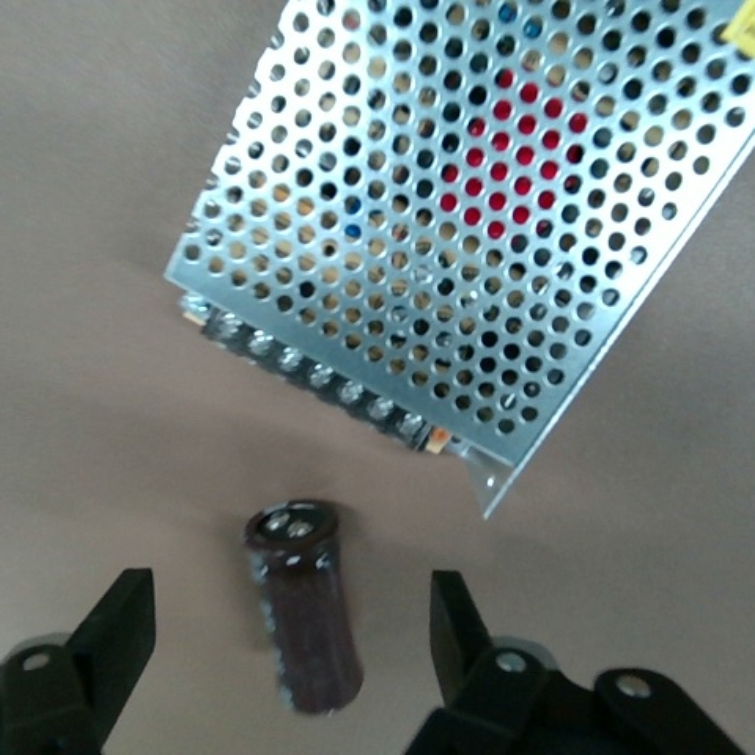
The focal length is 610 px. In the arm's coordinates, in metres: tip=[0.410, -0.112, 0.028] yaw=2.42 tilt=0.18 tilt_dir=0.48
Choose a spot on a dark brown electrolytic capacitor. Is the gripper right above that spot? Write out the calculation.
Dark brown electrolytic capacitor: at (305, 604)
Where the gripper would land: (297, 580)
Error right in the picture ≈ 0.002 m
Error up in the picture ≈ -0.009 m
Picture right, in the arm's axes = (cos(yaw), sin(yaw)) = (cos(2.42), sin(2.42)) = (-0.751, 0.661)
Picture up, in the arm's axes = (-sin(yaw), cos(yaw)) = (-0.661, -0.751)
Move = error right × picture right + error up × picture up = 0.002 × (-0.751, 0.661) + (-0.009) × (-0.661, -0.751) = (0.004, 0.008) m
New position = tip + move = (0.410, -0.112) + (0.004, 0.008) = (0.414, -0.104) m
Length of the move = √(0.004² + 0.008²) = 0.009 m
Lined up (within 0.02 m)? 0.009 < 0.02, so yes
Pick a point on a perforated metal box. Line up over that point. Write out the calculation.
Perforated metal box: at (482, 220)
Where the gripper would land: (297, 580)
Error right in the picture ≈ 0.048 m
Error up in the picture ≈ 0.102 m
Picture right, in the arm's axes = (cos(yaw), sin(yaw)) = (cos(2.42), sin(2.42)) = (-0.751, 0.661)
Picture up, in the arm's axes = (-sin(yaw), cos(yaw)) = (-0.661, -0.751)
Move = error right × picture right + error up × picture up = 0.048 × (-0.751, 0.661) + 0.102 × (-0.661, -0.751) = (-0.103, -0.045) m
New position = tip + move = (0.410, -0.112) + (-0.103, -0.045) = (0.307, -0.157) m
Length of the move = √((-0.103)² + (-0.045)²) = 0.112 m
Lined up before moving (within 0.02 m)? 0.112 ≥ 0.02, so no
